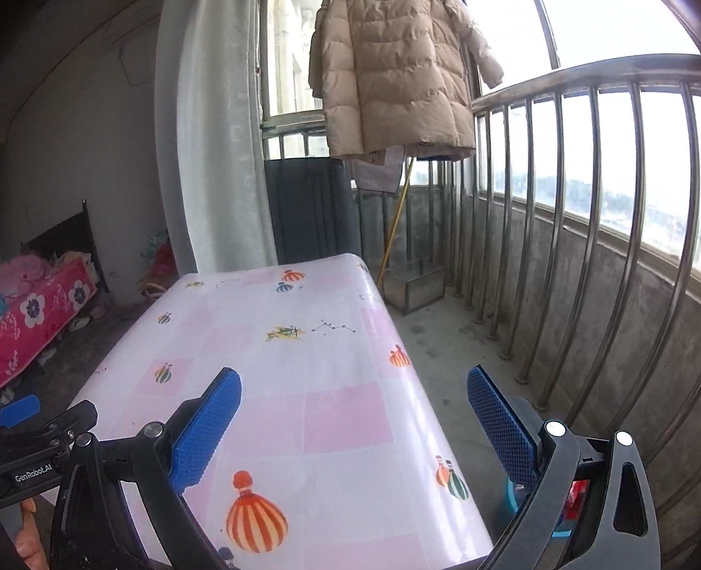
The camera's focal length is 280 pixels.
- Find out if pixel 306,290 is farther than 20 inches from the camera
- Yes
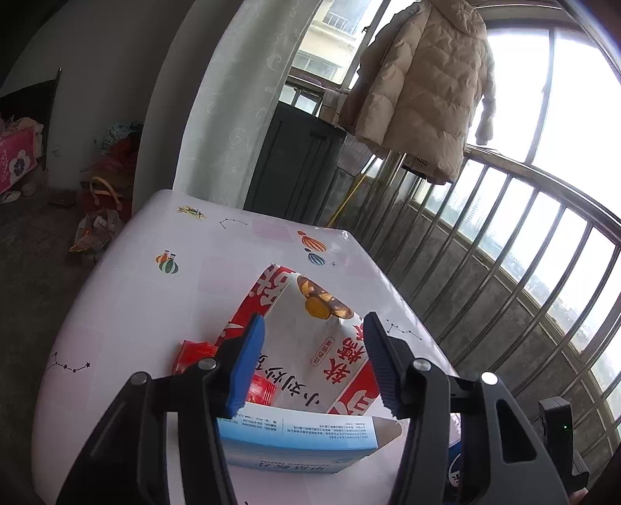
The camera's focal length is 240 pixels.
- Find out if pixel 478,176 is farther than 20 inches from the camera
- Yes
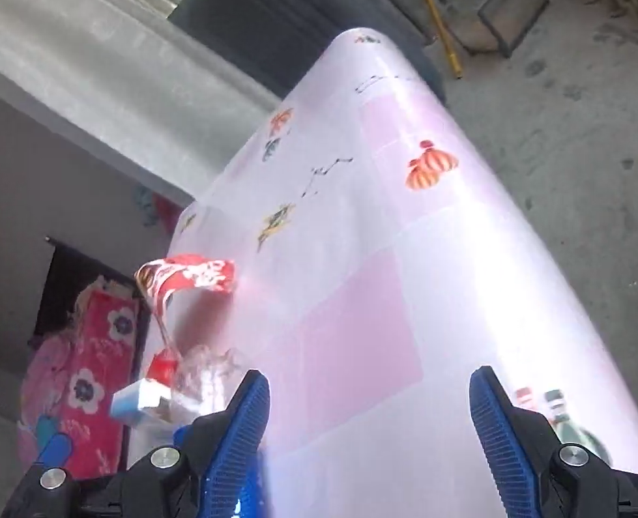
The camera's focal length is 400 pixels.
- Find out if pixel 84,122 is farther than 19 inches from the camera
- Yes
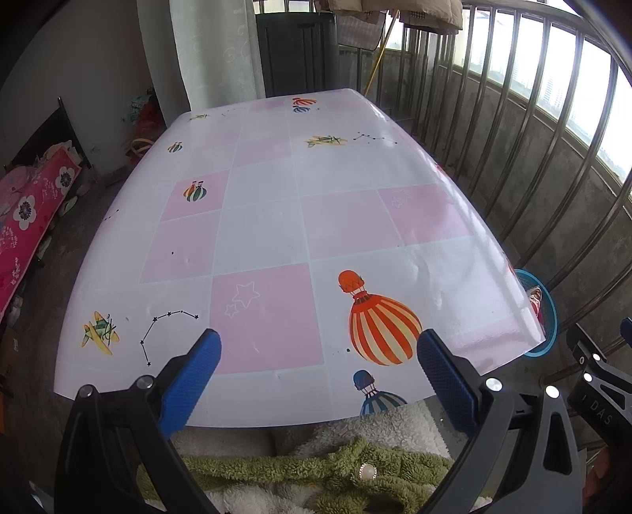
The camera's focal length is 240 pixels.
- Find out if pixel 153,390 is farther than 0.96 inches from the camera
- Yes
